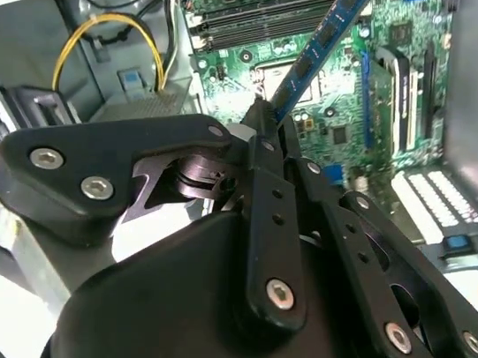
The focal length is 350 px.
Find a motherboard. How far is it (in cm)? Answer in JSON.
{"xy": [368, 114], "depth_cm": 35.4}
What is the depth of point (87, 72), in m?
0.350
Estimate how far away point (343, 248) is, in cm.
8.7
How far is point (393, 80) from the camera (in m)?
0.276
